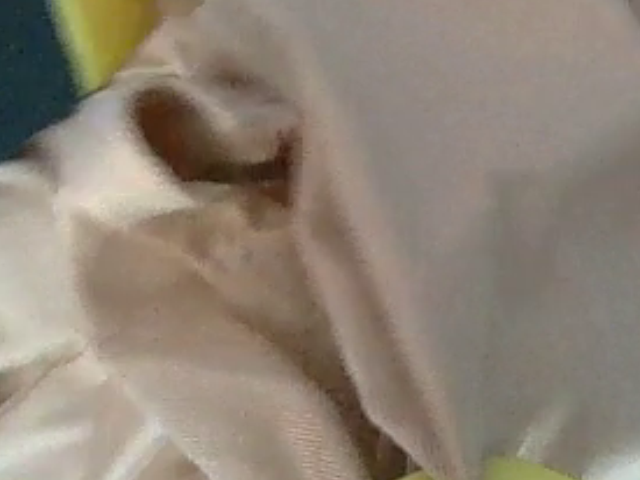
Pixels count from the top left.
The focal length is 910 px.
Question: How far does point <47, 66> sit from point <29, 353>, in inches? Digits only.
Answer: 3.0

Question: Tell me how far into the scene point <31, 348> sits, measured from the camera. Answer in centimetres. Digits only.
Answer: 25.5

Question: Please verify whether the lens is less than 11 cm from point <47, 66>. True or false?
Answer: false

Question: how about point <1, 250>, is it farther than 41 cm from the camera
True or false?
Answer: false

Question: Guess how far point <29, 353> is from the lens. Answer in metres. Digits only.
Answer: 0.256

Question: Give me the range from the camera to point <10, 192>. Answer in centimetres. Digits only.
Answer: 23.9

